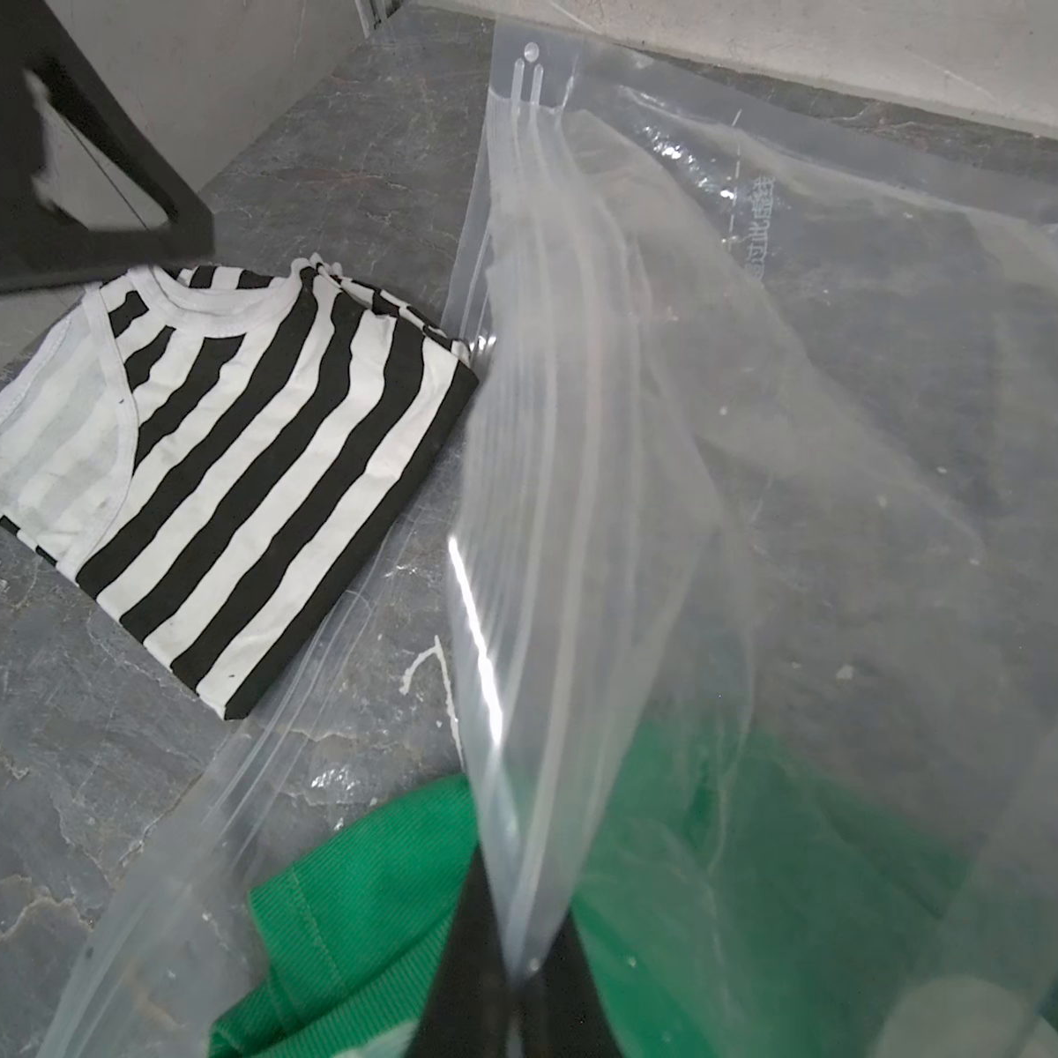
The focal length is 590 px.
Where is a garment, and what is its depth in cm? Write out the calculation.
Pixel: (204, 450)
Opposite edges: (88, 592), (352, 281)
Apparent size = √((352 - 88)² + (592 - 281)²) = 408 px
Real size ≈ 19.0 cm
Depth = focal length × real size / apparent size = 590 × 19.0 / 408 = 27.5 cm
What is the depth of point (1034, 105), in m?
0.322
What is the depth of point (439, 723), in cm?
22.6
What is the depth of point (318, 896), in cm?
19.5
